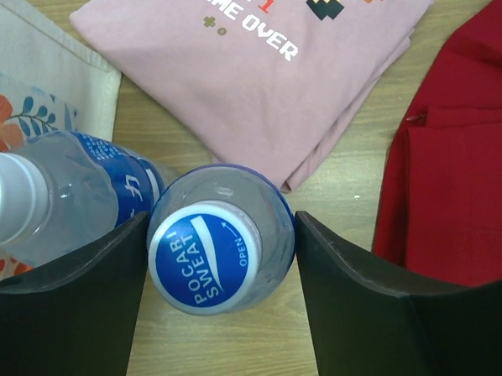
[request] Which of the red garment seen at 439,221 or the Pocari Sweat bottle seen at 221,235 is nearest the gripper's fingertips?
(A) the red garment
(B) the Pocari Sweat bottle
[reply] (B) the Pocari Sweat bottle
